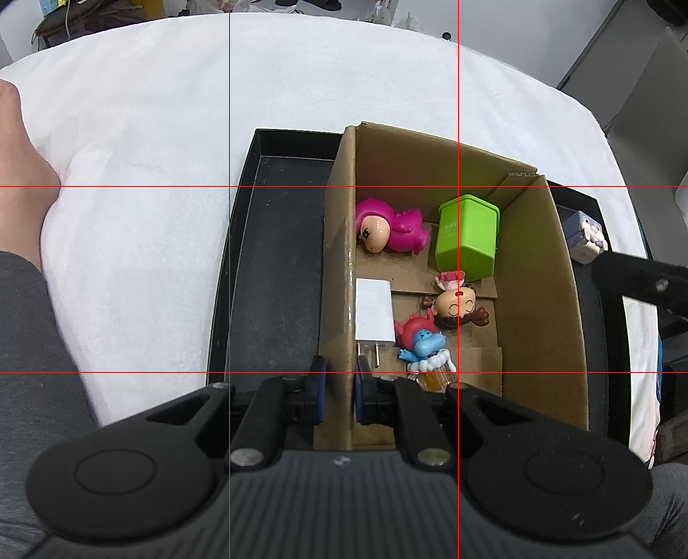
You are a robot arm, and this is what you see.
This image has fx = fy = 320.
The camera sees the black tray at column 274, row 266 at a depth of 10 inches.
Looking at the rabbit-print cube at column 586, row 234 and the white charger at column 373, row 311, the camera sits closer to the white charger.
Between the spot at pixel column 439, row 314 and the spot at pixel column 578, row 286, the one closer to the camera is the spot at pixel column 439, row 314.
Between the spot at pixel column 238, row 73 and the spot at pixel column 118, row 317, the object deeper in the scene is the spot at pixel column 238, row 73.
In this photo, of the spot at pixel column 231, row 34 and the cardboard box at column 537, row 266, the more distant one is the spot at pixel column 231, row 34.
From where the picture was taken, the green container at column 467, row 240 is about 9 inches away.
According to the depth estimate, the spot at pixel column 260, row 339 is 9 inches from the camera.
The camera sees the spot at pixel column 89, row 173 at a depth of 10 inches.
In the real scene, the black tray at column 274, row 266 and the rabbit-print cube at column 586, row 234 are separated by 13 inches, point to point.
